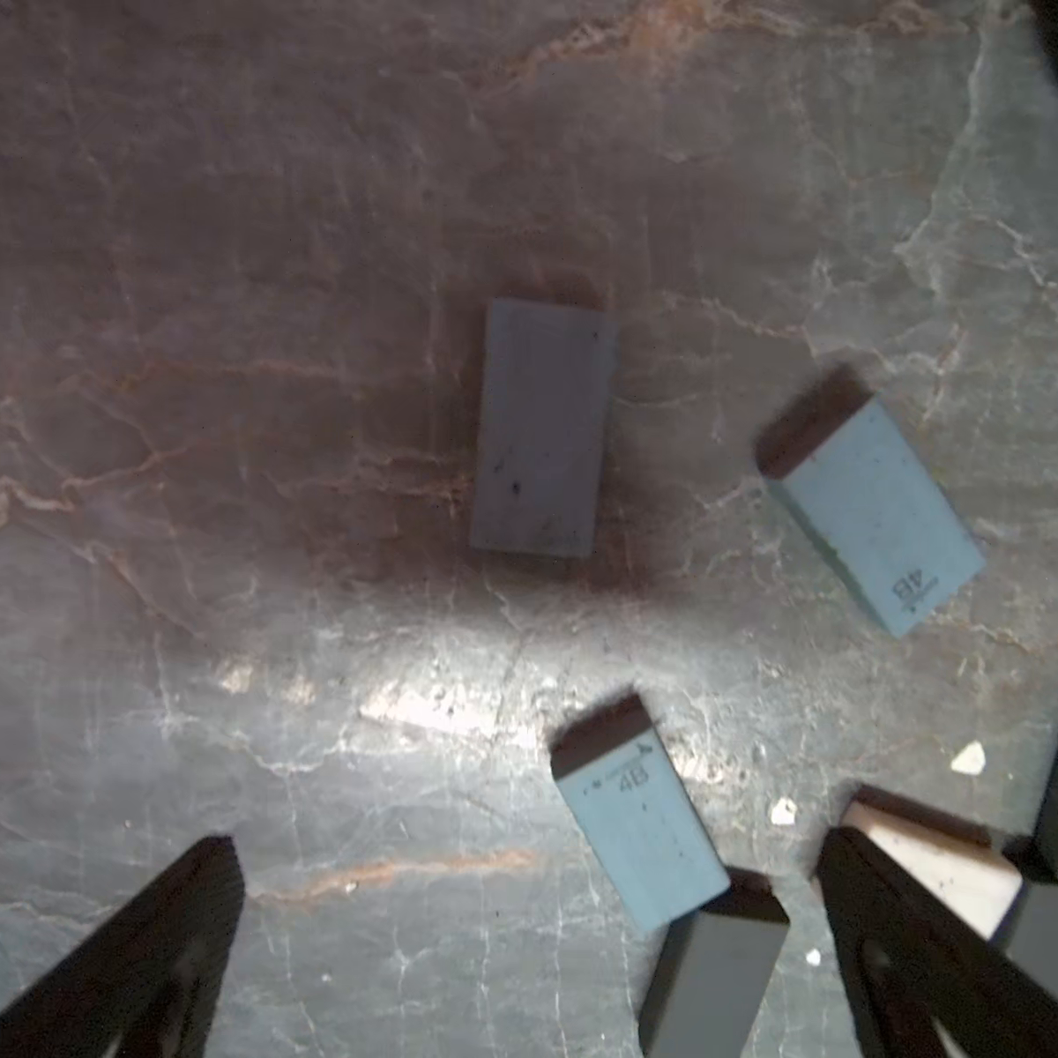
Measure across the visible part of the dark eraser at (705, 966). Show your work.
True size ≈ 2.7 cm
Opposite edges: (658, 949), (765, 989)
Size in the image = √((765 − 658)² + (989 − 949)²) = 114 px
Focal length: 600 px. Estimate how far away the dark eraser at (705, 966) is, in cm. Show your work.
Depth = focal length × true size ÷ size in the image = 600 × 2.7 ÷ 114 = 14.2 cm
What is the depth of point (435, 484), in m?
0.124
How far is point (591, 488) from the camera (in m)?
0.116
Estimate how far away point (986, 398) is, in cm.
12.9
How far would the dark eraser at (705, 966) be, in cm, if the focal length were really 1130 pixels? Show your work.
Depth = focal length × true size ÷ size in the image = 1130 × 2.7 ÷ 114 = 26.8 cm
